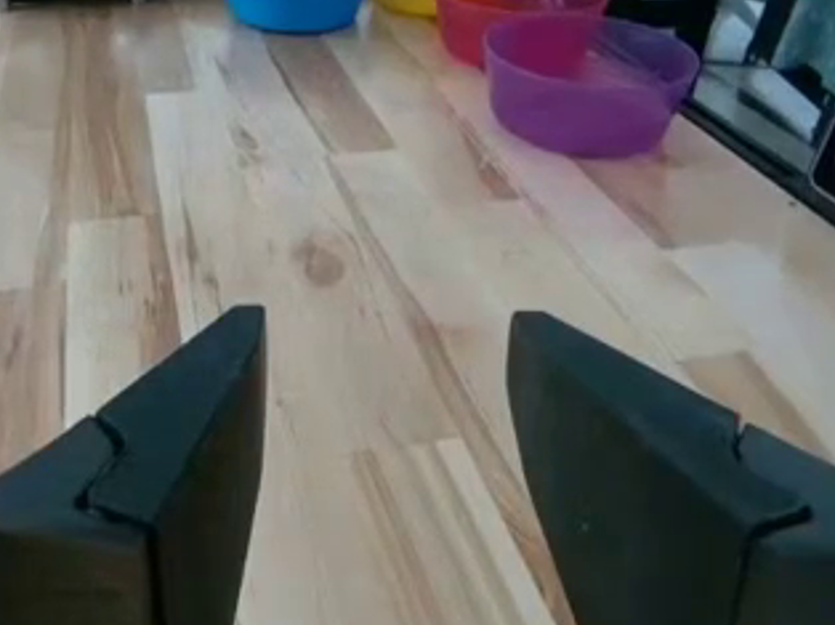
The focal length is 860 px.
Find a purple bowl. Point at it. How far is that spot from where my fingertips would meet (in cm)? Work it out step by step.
Where the fingertips would meet: at (395, 366), depth ~ 11.0 cm
Purple bowl: at (583, 102), depth ~ 45.2 cm
Ahead = object depth - fingertip depth = 45.2 - 11.0 = 34.2 cm
Right of the fingertips ~ 13.0 cm
Down from the fingertips ~ -7.8 cm
Distance = sqrt(ahead**2 + right**2 + down**2) = sqrt(34.2**2 + 13.0**2 + (-7.8)**2) = 37.4 cm
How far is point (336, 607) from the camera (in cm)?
24.1
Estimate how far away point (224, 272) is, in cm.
37.9
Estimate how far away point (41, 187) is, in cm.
44.3
